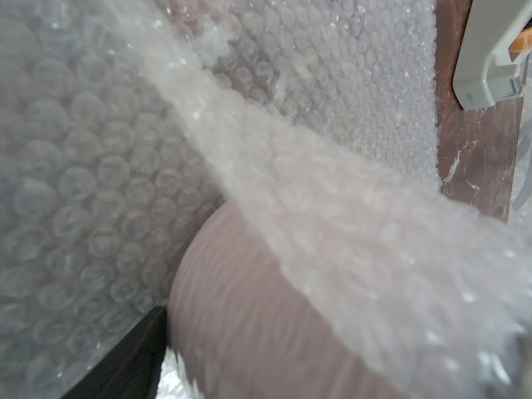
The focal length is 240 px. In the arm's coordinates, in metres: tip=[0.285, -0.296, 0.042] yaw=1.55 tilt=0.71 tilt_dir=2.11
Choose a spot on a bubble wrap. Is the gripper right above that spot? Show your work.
Bubble wrap: pixel (67, 192)
Going straight down, the gripper lands at: (226, 285)
Error right in the image ≈ -0.057 m
Error up in the image ≈ 0.048 m
Image right, in the arm's axes = (cos(yaw), sin(yaw)) = (cos(1.55), sin(1.55)) = (0.021, 1.000)
Image up, in the arm's axes = (-sin(yaw), cos(yaw)) = (-1.000, 0.021)
Move = error right * image right + error up * image up = -0.057 * (0.021, 1.000) + 0.048 * (-1.000, 0.021) = (-0.049, -0.056) m
Target = tip + move = (0.285, -0.296) + (-0.049, -0.056) = (0.236, -0.352) m
Distance to move = sqrt((-0.049)^2 + (-0.056)^2) = 0.074 m
Lined up (within 0.02 m)? 0.074 >= 0.02, so no
